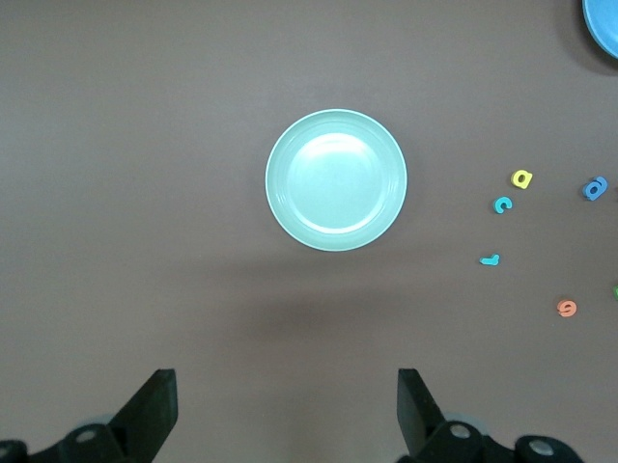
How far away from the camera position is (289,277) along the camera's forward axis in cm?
57.0

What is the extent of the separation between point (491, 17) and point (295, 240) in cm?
41.4

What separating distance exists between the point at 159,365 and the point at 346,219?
37.4 cm

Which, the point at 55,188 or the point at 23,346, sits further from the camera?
the point at 23,346

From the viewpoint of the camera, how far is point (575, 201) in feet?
1.810

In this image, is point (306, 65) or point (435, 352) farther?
point (435, 352)

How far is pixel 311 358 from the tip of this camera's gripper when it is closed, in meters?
0.446

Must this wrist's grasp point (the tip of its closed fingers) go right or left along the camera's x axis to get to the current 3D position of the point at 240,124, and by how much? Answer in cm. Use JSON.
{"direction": "left", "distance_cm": 9.1}

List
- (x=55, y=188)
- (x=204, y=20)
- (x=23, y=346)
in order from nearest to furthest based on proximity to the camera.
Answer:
(x=204, y=20)
(x=55, y=188)
(x=23, y=346)

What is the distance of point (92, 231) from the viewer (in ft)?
1.833

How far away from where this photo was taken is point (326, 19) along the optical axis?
0.512 meters

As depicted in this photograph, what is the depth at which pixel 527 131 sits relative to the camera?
53.6cm

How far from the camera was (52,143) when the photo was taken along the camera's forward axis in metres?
0.538

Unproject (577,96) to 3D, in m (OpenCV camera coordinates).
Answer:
(0.379, -0.198, 0.528)

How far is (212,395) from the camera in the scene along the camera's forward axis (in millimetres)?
601

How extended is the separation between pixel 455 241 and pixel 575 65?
296mm

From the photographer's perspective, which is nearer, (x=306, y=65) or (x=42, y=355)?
(x=306, y=65)

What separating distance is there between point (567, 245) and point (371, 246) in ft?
0.978

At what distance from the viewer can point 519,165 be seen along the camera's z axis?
1.782 ft

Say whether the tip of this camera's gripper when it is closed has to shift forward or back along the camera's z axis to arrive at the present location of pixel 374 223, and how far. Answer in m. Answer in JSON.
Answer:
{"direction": "forward", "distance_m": 0.379}

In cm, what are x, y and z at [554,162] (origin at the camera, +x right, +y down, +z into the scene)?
(35.5, -10.7, 54.3)

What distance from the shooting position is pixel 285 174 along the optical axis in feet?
1.759

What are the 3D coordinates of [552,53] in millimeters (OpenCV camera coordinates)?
(337, -255, 519)

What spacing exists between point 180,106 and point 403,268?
0.403 metres

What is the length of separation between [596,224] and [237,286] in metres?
0.550

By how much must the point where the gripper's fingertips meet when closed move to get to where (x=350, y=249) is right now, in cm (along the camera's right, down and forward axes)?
(6.6, -4.2, 38.9)

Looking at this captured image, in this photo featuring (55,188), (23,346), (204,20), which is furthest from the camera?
(23,346)
